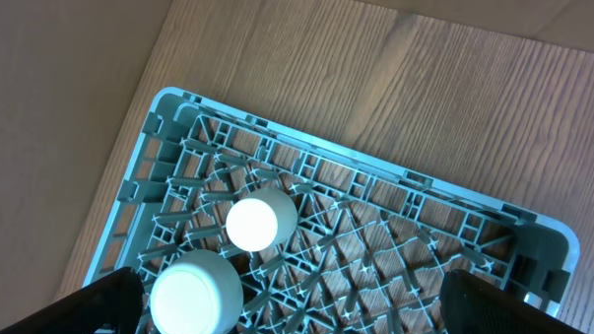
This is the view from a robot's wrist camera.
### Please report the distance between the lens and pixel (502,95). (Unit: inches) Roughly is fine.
Approx. 16 in

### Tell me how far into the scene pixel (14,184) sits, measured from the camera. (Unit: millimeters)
Approx. 420 mm

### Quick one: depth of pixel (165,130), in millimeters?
Approx. 442 mm

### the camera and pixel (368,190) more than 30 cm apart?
Yes

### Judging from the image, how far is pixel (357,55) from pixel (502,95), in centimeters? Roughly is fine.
Approx. 20 cm

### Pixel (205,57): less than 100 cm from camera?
Yes

